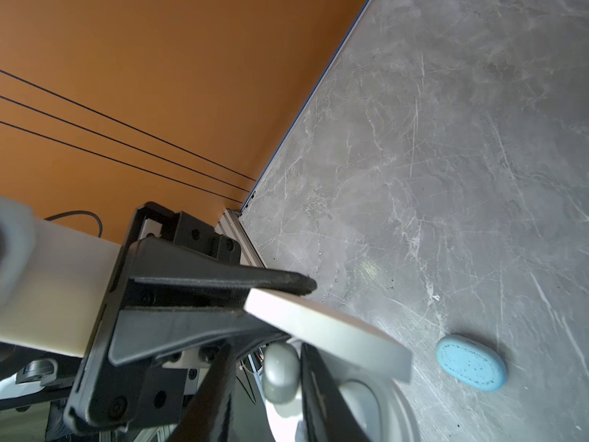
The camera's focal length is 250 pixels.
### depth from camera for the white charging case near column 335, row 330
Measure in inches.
roughly 2.6 inches

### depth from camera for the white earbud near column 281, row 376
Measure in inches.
roughly 3.7 inches

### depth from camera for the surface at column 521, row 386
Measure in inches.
roughly 11.0 inches

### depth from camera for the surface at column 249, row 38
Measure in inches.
roughly 17.9 inches

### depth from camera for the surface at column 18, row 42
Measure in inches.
roughly 11.7 inches

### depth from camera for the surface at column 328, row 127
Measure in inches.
roughly 19.6 inches

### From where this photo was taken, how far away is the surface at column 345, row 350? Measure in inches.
roughly 2.6 inches

